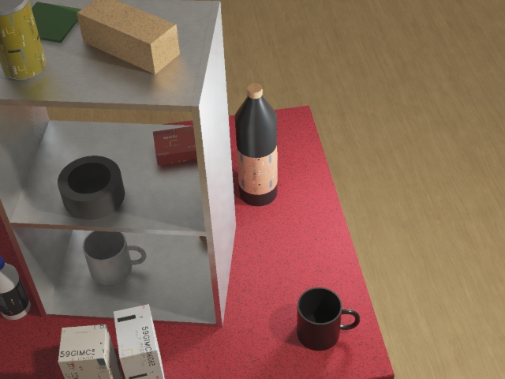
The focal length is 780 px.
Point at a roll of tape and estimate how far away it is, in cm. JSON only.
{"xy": [87, 174], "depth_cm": 140.7}
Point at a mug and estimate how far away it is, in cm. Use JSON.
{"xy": [321, 311], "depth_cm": 155.1}
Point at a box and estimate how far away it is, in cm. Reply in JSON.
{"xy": [174, 145], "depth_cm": 144.3}
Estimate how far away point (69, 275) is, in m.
1.63
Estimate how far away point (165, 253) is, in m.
1.67
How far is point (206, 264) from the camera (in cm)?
164.2
